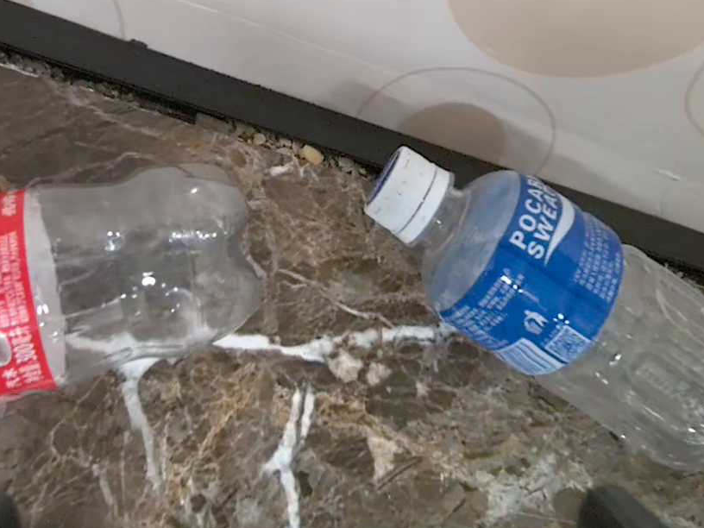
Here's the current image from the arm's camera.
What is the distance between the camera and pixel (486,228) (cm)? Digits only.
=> 21.3
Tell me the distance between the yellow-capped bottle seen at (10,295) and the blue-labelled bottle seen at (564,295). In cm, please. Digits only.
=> 17.7
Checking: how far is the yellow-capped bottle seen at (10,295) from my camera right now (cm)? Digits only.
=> 15.3
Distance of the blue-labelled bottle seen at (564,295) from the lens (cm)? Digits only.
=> 21.3
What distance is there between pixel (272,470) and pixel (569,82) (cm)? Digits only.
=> 19.7
